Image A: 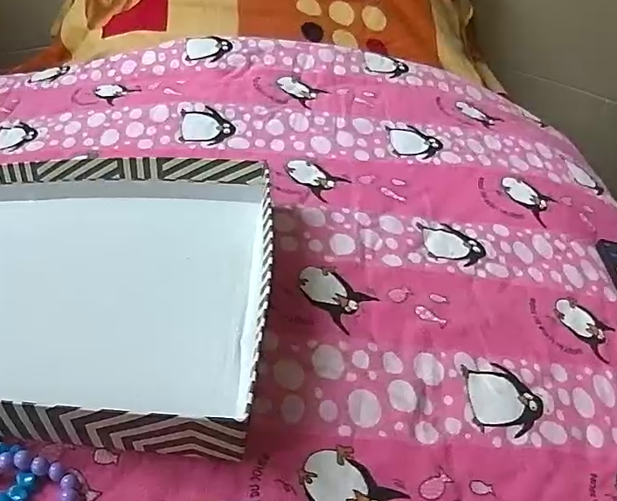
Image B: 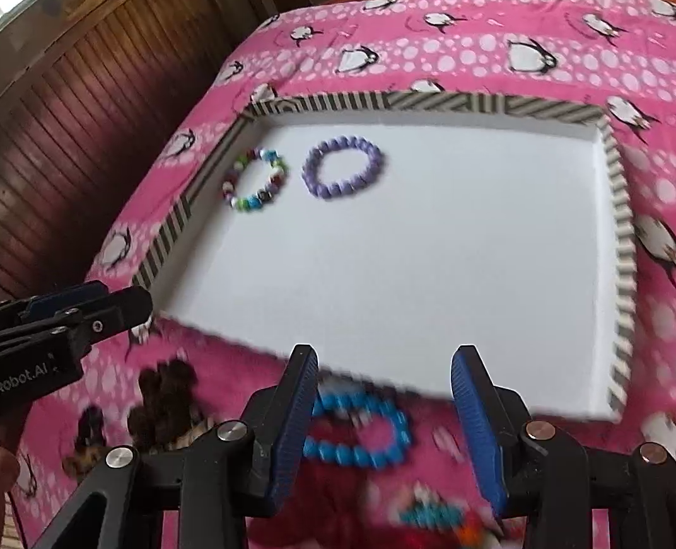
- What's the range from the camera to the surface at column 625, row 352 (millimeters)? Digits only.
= 144
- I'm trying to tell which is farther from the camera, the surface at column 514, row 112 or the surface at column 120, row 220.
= surface at column 120, row 220
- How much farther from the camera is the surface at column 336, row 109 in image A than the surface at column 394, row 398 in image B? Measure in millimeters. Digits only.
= 319
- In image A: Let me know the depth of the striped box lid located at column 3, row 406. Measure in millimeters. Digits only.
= 208
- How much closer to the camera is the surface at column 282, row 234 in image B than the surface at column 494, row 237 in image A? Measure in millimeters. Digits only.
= 125
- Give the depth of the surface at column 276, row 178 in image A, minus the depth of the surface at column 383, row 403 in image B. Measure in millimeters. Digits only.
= 243
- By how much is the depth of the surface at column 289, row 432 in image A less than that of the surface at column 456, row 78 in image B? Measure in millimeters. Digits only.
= 74
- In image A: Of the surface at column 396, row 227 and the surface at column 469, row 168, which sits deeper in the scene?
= surface at column 469, row 168
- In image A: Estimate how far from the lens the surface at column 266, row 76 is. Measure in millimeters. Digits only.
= 558
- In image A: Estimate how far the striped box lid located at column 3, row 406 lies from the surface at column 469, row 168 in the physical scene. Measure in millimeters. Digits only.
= 424
